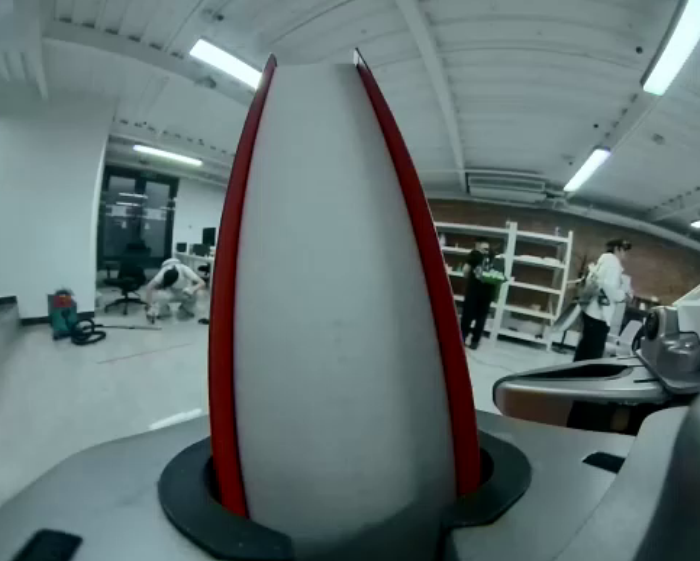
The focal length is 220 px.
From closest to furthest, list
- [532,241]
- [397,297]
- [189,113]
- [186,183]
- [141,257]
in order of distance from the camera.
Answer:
[397,297]
[189,113]
[141,257]
[532,241]
[186,183]

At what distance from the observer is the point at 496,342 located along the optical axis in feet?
10.319

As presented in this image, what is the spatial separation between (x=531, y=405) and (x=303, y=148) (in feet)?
0.628

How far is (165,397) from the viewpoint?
1.040m

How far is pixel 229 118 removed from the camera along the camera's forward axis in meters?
2.451

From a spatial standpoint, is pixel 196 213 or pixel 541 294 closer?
pixel 541 294

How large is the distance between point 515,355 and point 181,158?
5.893m

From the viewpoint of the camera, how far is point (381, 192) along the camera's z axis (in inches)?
2.96

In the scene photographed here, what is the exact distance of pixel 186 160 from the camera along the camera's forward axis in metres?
2.807

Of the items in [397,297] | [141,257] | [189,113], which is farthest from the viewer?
[141,257]

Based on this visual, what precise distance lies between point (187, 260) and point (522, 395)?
5.082 meters

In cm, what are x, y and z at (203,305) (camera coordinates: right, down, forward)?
(-226.9, 36.0, 298.5)

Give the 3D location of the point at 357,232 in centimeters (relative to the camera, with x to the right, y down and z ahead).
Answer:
(0.2, -1.5, 6.9)

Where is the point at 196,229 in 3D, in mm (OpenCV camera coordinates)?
(-3476, -1204, 4314)

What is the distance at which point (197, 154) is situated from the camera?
10.230ft

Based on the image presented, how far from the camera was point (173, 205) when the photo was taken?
12.897 feet

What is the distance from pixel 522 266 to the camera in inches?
133.23

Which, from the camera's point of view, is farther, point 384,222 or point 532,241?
point 532,241

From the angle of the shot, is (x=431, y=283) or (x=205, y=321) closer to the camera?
(x=431, y=283)

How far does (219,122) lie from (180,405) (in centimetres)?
353.1

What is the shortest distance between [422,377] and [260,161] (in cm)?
9.6

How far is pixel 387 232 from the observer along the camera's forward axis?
0.070 metres

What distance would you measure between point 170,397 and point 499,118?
397.5 cm
